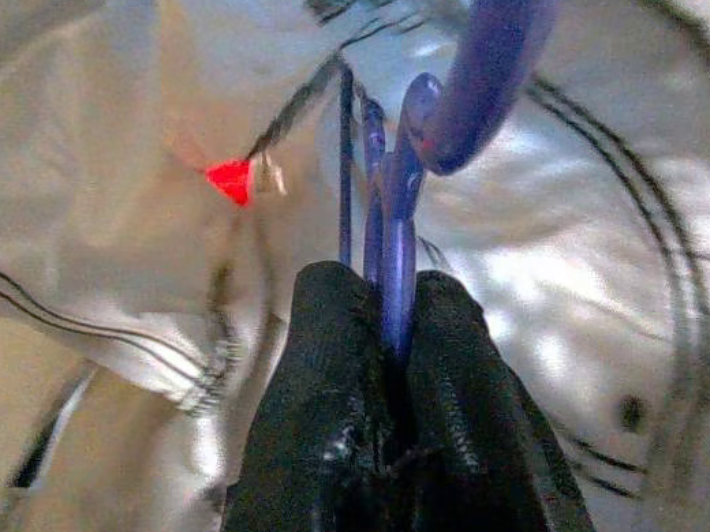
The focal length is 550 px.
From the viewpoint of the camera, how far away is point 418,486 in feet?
0.205

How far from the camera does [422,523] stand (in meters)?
0.062

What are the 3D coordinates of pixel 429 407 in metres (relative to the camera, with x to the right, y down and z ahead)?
(0.009, 0.016, 0.066)

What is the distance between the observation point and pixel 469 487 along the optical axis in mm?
59

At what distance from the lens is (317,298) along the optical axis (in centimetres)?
7.9

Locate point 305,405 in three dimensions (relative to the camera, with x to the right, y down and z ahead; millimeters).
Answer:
(-6, 16, 63)

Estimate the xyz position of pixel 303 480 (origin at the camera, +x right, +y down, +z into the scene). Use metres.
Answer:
(-0.005, 0.022, 0.056)

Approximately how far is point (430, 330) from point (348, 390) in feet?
0.054

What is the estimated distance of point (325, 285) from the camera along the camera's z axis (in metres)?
0.082

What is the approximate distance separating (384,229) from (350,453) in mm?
38

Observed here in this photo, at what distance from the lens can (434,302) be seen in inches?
3.15

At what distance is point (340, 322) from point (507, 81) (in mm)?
36

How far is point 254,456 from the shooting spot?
0.205 feet

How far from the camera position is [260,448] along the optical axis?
2.46 inches

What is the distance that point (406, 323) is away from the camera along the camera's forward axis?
77 mm
